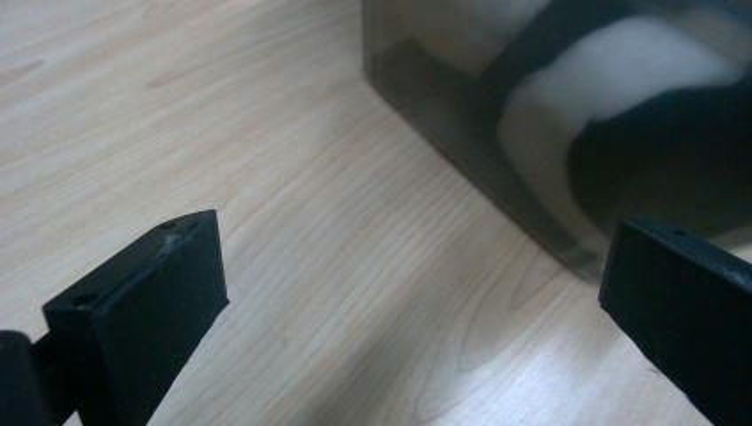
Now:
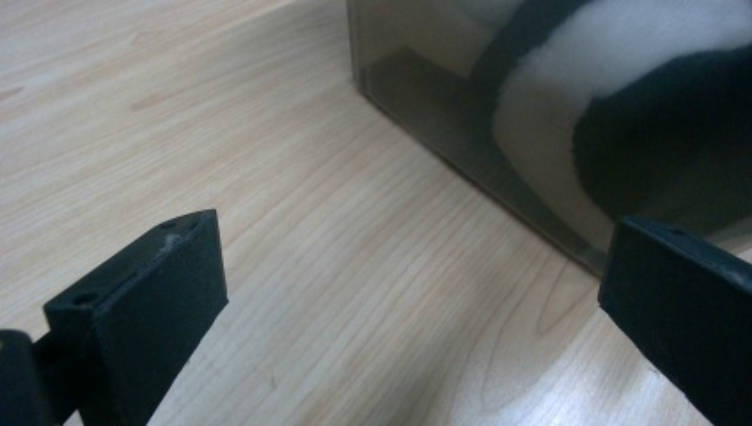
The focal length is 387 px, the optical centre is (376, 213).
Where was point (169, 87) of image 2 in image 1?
[182, 65]
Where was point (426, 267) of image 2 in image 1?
[418, 246]
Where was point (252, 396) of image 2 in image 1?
[268, 352]
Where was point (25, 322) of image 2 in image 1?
hidden
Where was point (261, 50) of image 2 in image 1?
[270, 28]
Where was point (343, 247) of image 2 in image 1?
[345, 226]
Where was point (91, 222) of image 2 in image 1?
[120, 197]
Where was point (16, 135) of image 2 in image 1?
[43, 110]
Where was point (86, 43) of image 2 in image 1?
[99, 15]
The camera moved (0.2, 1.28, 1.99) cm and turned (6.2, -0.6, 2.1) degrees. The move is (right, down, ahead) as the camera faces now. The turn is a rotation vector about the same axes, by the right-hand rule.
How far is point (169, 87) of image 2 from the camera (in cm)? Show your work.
Match in image 1: (182, 65)
Lens distortion: small
Without the rotation = (182, 65) rotated by (-6.2, 0.6, -2.1) degrees = (189, 119)
Disparity in y = 119 - 87 = 32 px
Pixels from centre = 119 - 213 = -94 px
Depth = (focal length * move down - pixels from centre * move ahead) / disparity = (387 * 1.28 - (-94) * 1.99) / 32 = (495.36 - (-187.06)) / 32 = 682.42 / 32 = 21.3 cm
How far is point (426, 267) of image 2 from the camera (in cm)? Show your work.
Match in image 1: (418, 246)
Lens distortion: small
Without the rotation = (418, 246) rotated by (-6.2, 0.6, -2.1) degrees = (425, 287)
Disparity in y = 287 - 267 = 20 px
Pixels from centre = 287 - 213 = 74 px
Depth = (focal length * move down - pixels from centre * move ahead) / disparity = (387 * 1.28 - 74 * 1.99) / 20 = (495.36 - 147.26) / 20 = 348.1 / 20 = 17.4 cm
